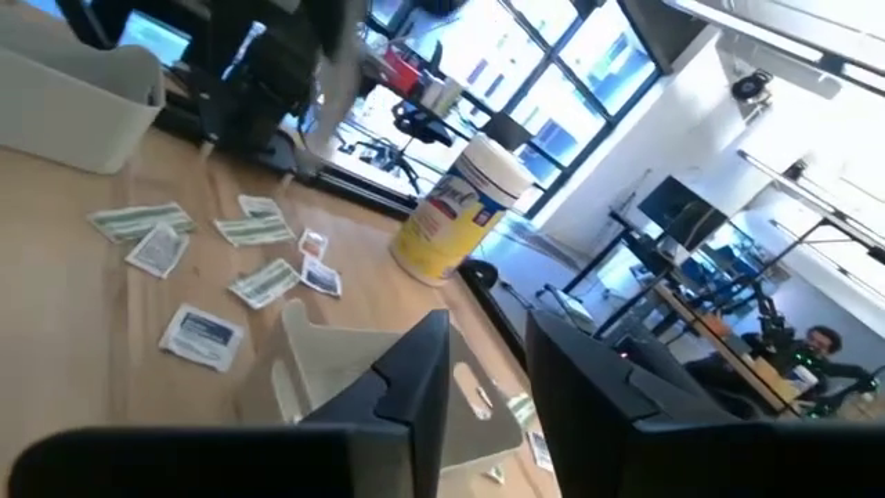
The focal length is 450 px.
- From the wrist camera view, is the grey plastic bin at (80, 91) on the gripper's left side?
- yes
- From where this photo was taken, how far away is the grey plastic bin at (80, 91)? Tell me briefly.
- Depth: 346 millimetres.
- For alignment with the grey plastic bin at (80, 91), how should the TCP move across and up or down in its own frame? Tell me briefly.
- It's 298 millimetres to the left and 48 millimetres up.
